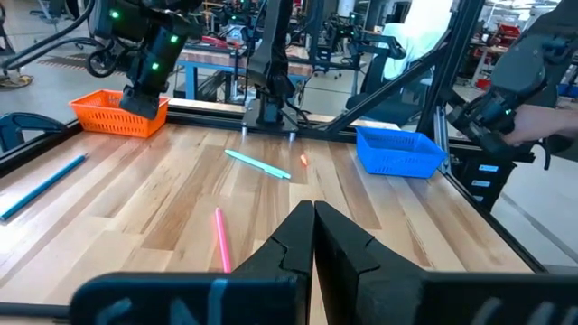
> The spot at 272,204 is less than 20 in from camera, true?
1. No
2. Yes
2.
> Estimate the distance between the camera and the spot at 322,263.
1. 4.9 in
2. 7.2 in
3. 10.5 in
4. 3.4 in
4.
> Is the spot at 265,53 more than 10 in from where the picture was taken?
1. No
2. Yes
2.
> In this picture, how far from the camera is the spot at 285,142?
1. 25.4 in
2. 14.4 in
1.
